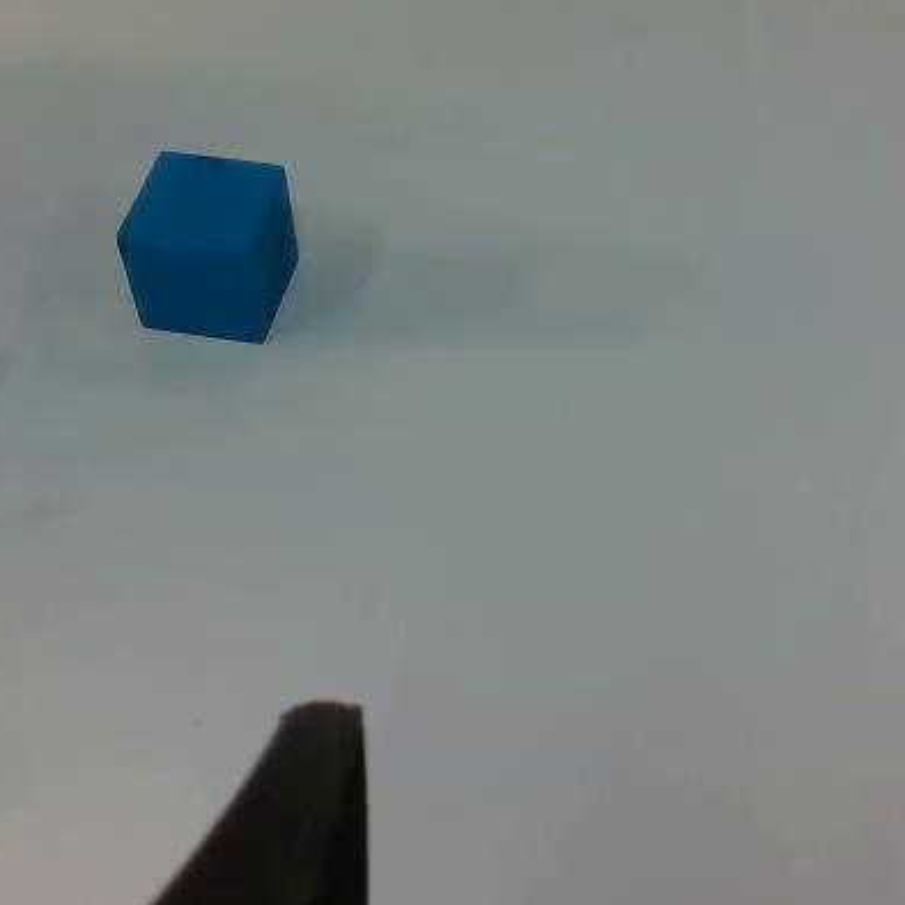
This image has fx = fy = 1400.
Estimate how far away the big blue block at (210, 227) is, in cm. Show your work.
Real span: about 6.5 cm
Edge pixels: (197, 330), (219, 159)
Span in the image = sqrt((219 - 197)^2 + (330 - 159)^2) = 172 px
Distance from the camera = focal length * real span / span in the image = 1400 * 6.5 / 172 = 52.9 cm
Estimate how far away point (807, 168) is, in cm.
58.4
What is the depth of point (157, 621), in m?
0.457
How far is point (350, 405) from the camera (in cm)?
51.3
